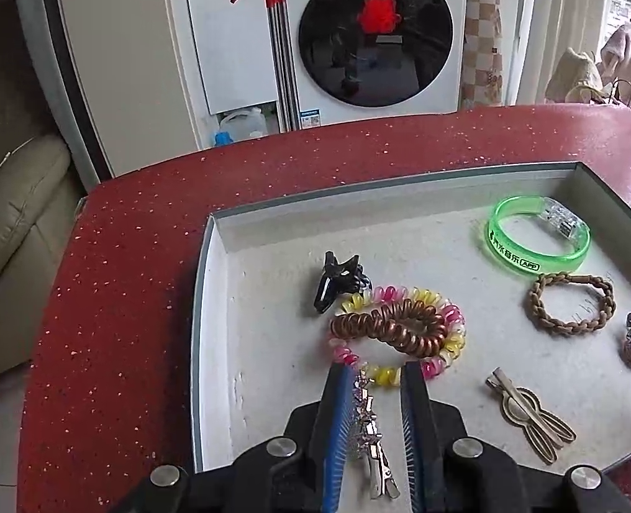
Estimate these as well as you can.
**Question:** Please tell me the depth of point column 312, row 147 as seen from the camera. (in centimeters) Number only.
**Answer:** 37.6

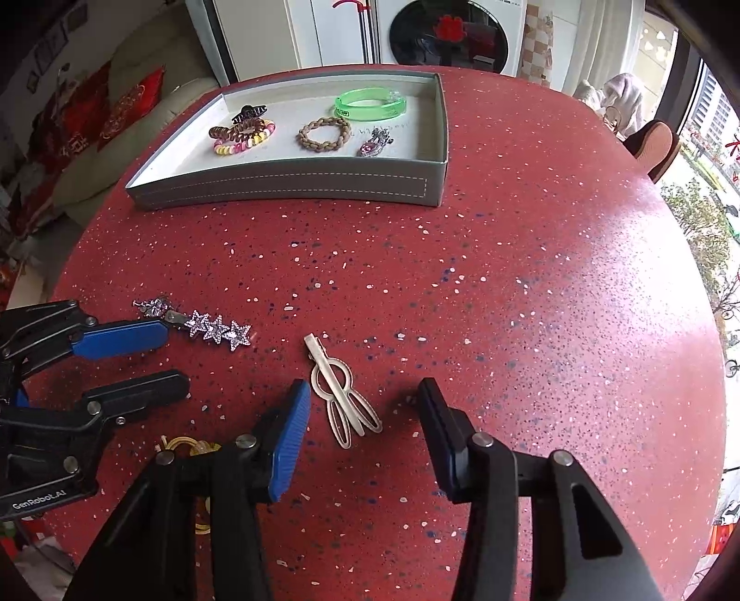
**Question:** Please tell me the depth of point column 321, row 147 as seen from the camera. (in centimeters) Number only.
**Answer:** 20.4

